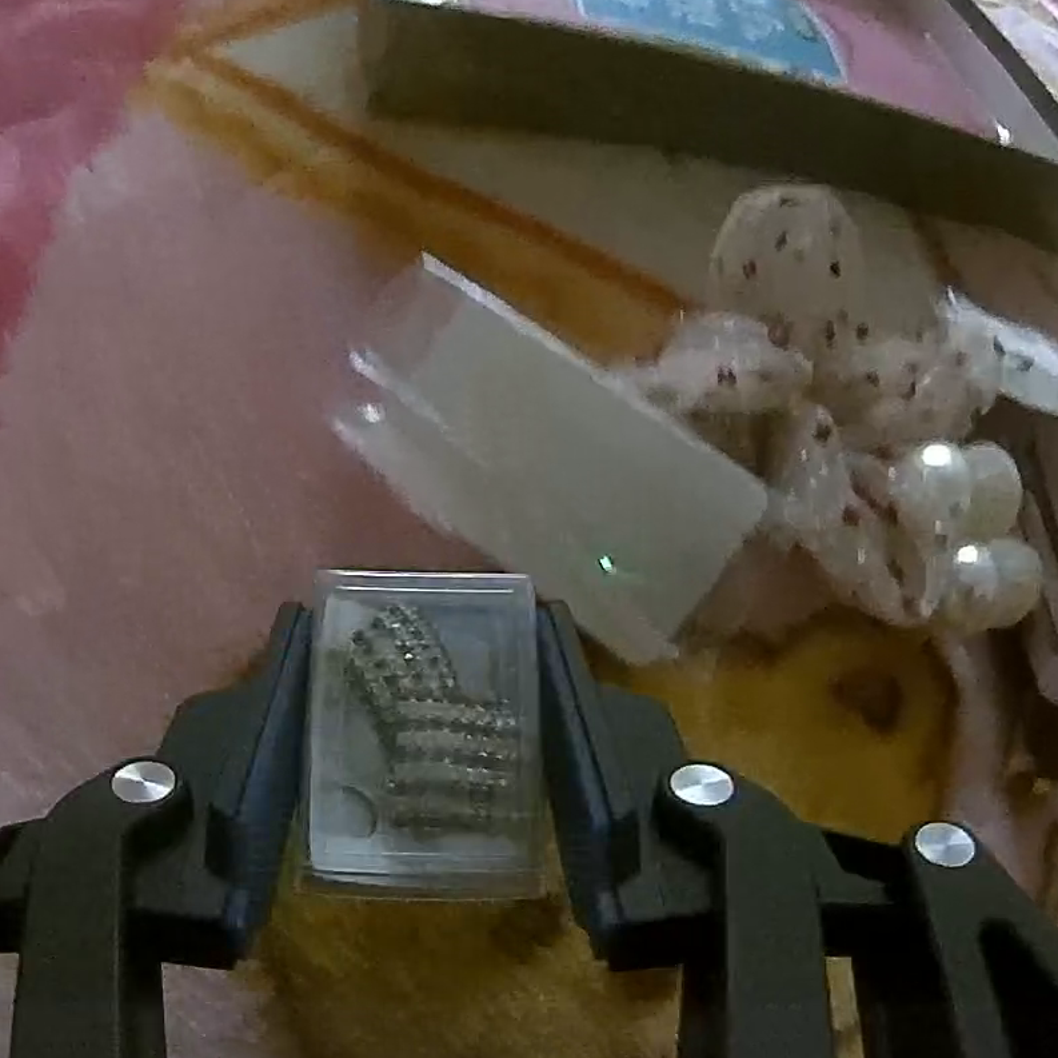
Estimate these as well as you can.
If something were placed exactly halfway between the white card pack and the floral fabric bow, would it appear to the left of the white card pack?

No

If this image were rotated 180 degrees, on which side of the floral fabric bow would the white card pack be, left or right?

Right

